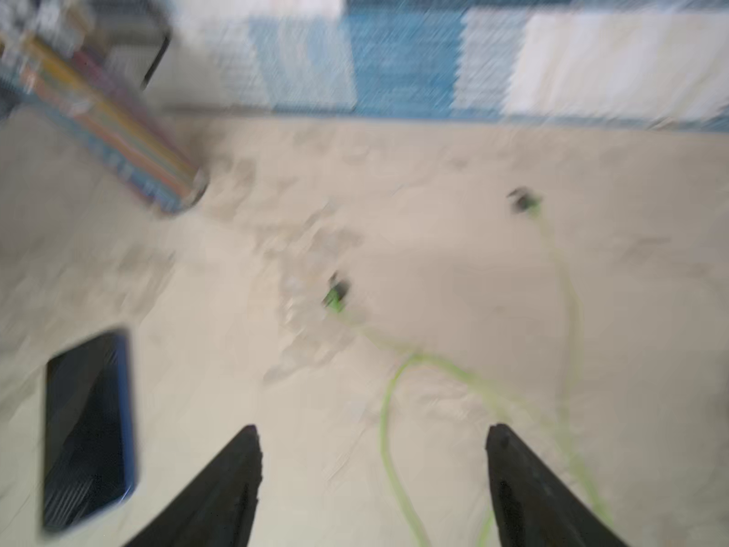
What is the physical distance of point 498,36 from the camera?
0.354m

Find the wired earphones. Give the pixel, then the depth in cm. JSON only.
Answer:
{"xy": [383, 426], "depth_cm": 26.0}

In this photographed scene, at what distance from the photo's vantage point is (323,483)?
0.247 m

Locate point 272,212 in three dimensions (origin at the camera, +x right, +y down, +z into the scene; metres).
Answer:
(-0.110, -0.068, 0.375)

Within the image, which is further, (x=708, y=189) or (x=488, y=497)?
(x=708, y=189)

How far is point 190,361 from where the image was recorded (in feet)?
0.995

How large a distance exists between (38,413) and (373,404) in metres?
0.312

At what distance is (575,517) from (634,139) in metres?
0.474

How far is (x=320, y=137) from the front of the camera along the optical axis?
0.427 meters

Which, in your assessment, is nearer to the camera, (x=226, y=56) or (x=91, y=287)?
(x=91, y=287)

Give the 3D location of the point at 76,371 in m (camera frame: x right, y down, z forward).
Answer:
(-0.274, 0.087, 0.303)

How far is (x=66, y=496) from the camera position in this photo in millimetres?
257

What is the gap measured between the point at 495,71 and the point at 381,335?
0.344 metres

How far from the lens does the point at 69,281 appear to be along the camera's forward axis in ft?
1.180

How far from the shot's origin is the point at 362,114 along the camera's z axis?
0.445m

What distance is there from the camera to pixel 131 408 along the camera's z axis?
0.949ft

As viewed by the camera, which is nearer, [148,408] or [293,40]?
[148,408]

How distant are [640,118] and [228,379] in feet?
1.881
